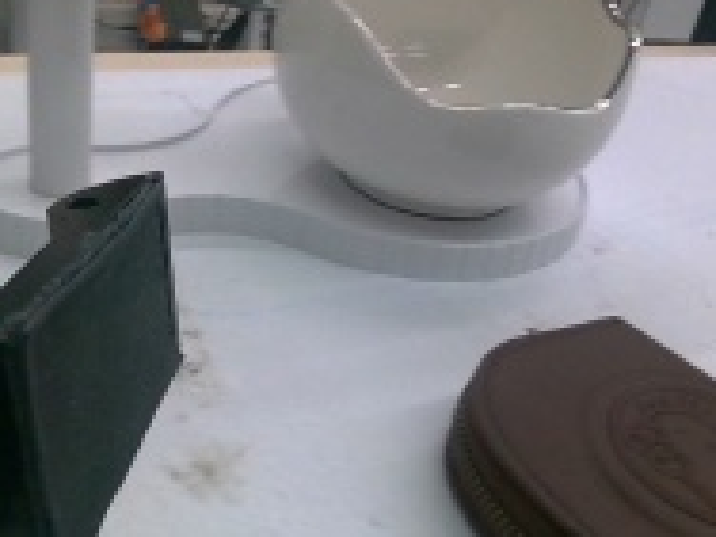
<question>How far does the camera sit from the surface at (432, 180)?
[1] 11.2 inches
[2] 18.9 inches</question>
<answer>[1] 11.2 inches</answer>
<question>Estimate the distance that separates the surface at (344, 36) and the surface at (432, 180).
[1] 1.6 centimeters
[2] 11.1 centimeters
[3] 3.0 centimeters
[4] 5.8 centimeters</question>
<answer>[4] 5.8 centimeters</answer>
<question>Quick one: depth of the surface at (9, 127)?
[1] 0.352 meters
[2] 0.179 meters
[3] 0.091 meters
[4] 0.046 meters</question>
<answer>[1] 0.352 meters</answer>
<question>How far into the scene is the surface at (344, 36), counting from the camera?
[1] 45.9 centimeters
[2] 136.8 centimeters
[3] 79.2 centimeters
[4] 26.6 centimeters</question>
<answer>[4] 26.6 centimeters</answer>
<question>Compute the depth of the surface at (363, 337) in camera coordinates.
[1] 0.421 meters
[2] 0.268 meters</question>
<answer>[2] 0.268 meters</answer>
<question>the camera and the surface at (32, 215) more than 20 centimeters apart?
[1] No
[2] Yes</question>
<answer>[2] Yes</answer>
